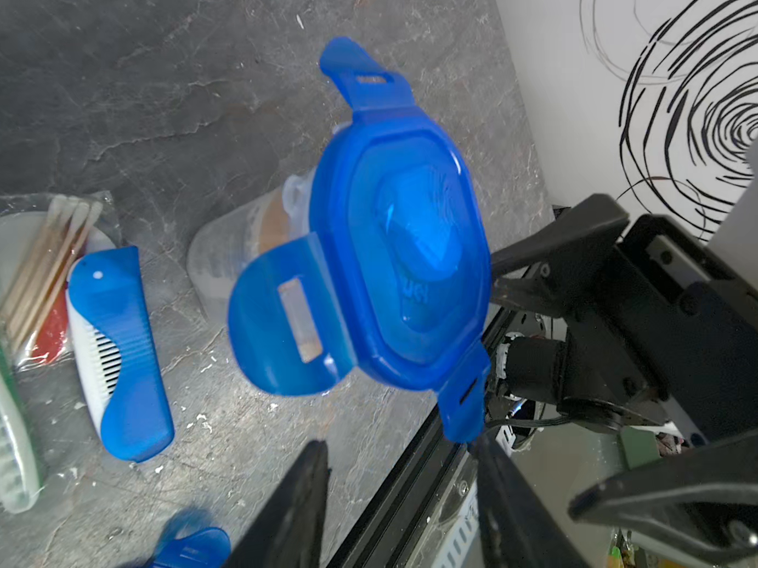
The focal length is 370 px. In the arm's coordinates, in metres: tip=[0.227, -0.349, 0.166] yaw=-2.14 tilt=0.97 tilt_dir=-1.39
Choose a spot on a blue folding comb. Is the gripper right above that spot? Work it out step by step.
Blue folding comb: pixel (116, 358)
Where the gripper would land: (192, 368)
Error right in the image ≈ -0.036 m
Error up in the image ≈ 0.009 m
Image right, in the arm's axes = (cos(yaw), sin(yaw)) = (cos(-2.14), sin(-2.14)) = (-0.539, -0.842)
Image up, in the arm's axes = (-sin(yaw), cos(yaw)) = (0.842, -0.539)
Move = error right × image right + error up × image up = -0.036 × (-0.539, -0.842) + 0.009 × (0.842, -0.539) = (0.027, 0.025) m
New position = tip + move = (0.227, -0.349) + (0.027, 0.025) = (0.254, -0.324) m
Distance to move = √(0.027² + 0.025²) = 0.037 m
Lined up (within 0.02 m)? 0.037 ≥ 0.02, so no
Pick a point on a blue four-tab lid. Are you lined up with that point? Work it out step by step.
Blue four-tab lid: pixel (394, 192)
Where the gripper would land: (192, 368)
Error right in the image ≈ 0.005 m
Error up in the image ≈ 0.066 m
Image right, in the arm's axes = (cos(yaw), sin(yaw)) = (cos(-2.14), sin(-2.14)) = (-0.539, -0.842)
Image up, in the arm's axes = (-sin(yaw), cos(yaw)) = (0.842, -0.539)
Move = error right × image right + error up × image up = 0.005 × (-0.539, -0.842) + 0.066 × (0.842, -0.539) = (0.053, -0.040) m
New position = tip + move = (0.227, -0.349) + (0.053, -0.040) = (0.280, -0.389) m
Distance to move = √(0.053² + (-0.040)²) = 0.066 m
Lined up (within 0.02 m)? 0.066 ≥ 0.02, so no
